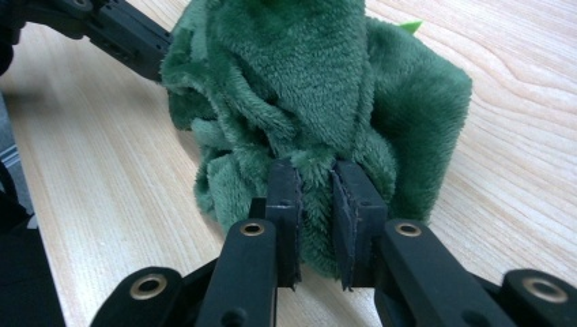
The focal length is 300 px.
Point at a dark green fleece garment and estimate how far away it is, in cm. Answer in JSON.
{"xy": [301, 82], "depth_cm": 11.0}
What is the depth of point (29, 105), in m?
0.215
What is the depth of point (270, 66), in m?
0.110
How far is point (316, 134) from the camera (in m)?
0.097
